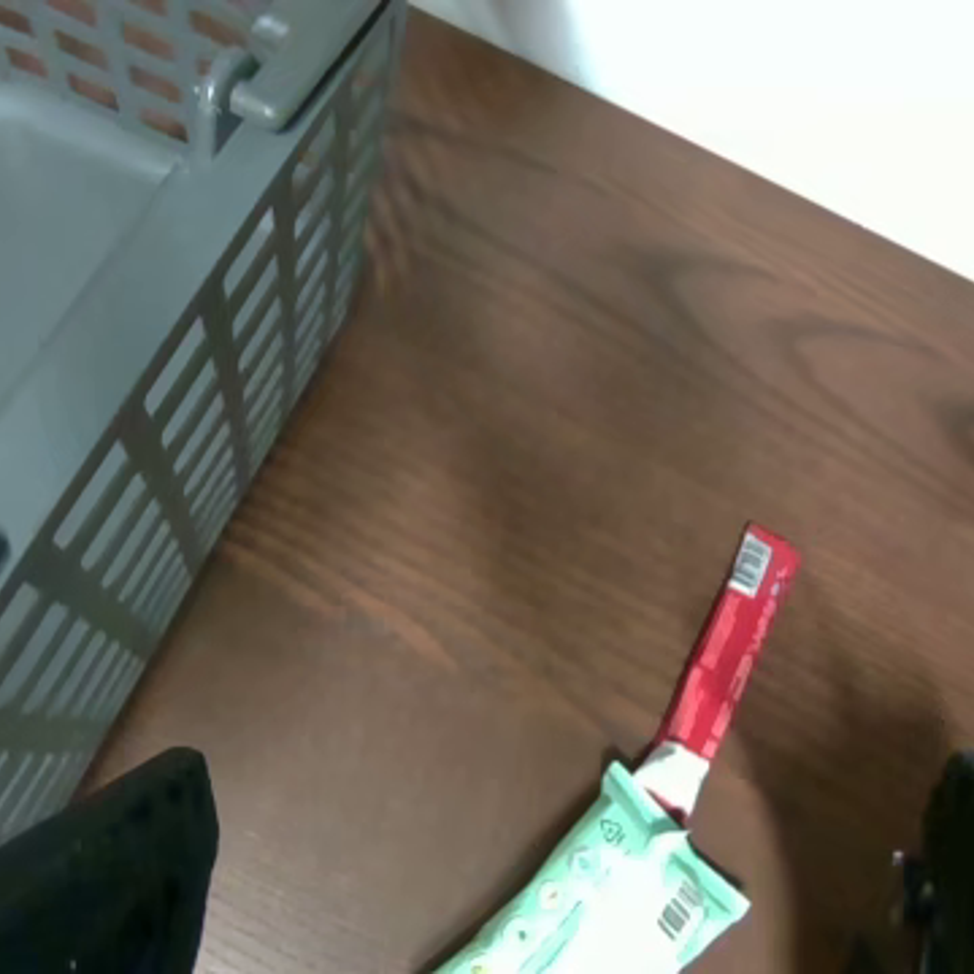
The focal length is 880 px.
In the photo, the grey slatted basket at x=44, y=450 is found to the left of the gripper.
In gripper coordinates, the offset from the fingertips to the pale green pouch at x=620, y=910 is twenty-four millimetres to the right, two hundred forty-eight millimetres down and one hundred eighty-one millimetres forward.
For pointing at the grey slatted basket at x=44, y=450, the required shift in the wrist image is up.
